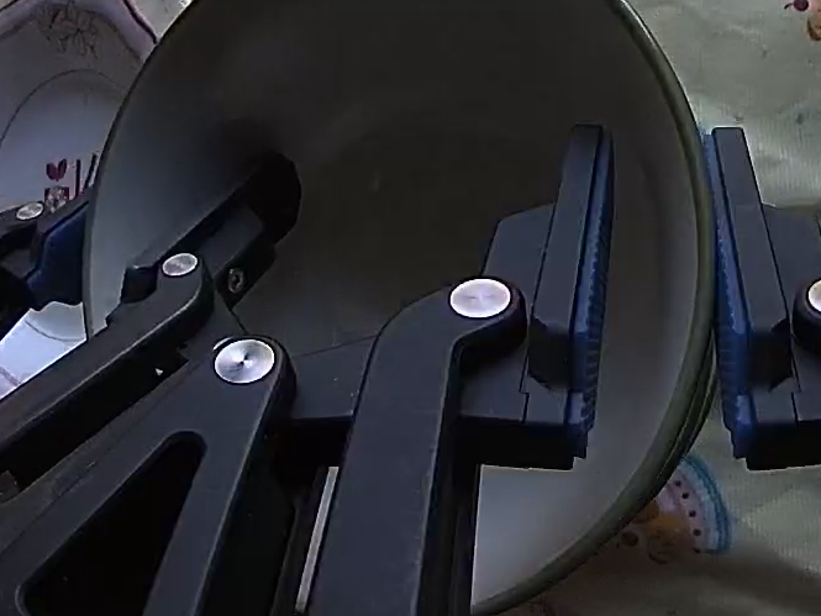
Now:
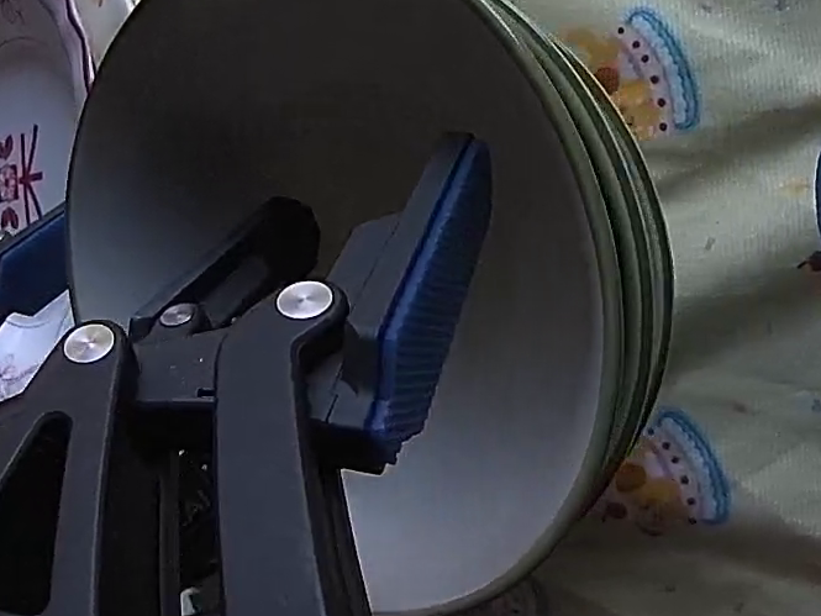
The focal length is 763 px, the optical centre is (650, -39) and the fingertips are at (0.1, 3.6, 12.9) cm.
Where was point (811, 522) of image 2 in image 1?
[802, 556]
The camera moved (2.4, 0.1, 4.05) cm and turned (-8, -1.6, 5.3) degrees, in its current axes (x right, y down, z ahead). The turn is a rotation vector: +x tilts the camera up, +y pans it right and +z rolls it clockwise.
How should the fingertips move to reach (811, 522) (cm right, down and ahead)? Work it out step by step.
Match in image 1: (802, 556)
Lens distortion: too large to triangulate
Depth by eye ≈ 16.1 cm
Right of the camera ≈ 4.3 cm
Down from the camera ≈ 15.1 cm
From the fingertips = (right, down, depth) - fingertips = (4.3, 15.1, 16.1) - (0.1, 3.6, 12.9) = (4.2, 11.5, 3.2) cm
Would the fingertips close on that exact spot? no
